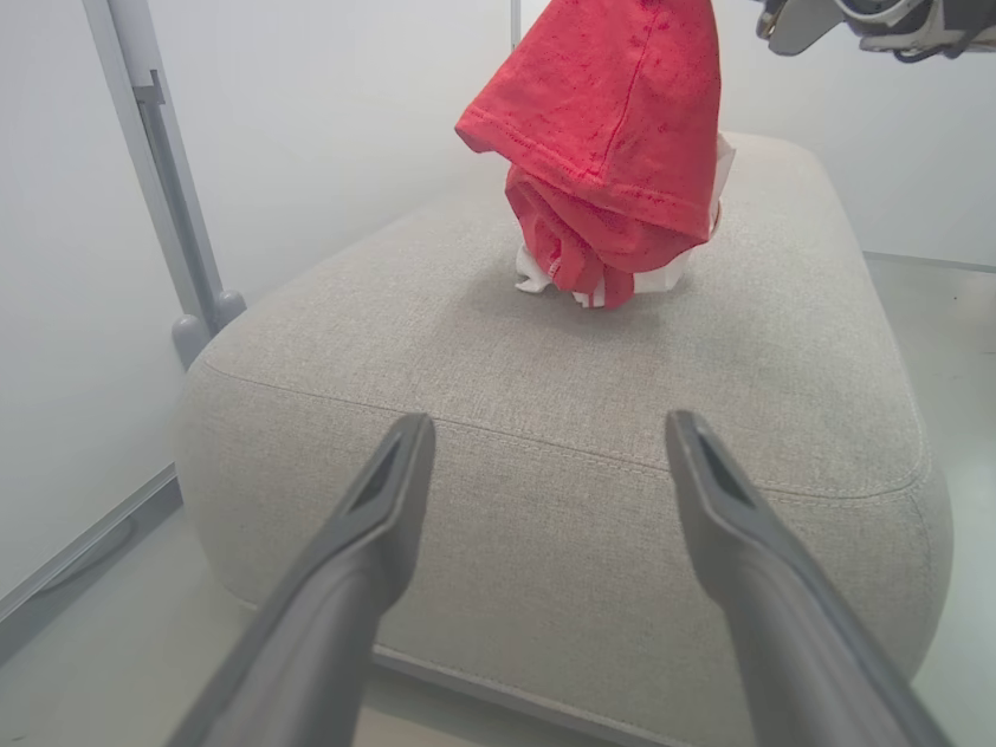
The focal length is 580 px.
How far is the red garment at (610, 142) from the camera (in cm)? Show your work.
Actual size ≈ 16.9 cm
Opposite edges: (529, 249), (711, 12)
Size in the image = √((711 - 529)² + (249 - 12)²) = 299 px
Depth = focal length · actual size / size in the image = 580 · 16.9 / 299 = 32.8 cm
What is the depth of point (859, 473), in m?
0.324
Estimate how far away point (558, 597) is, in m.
0.361
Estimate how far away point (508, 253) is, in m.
0.505
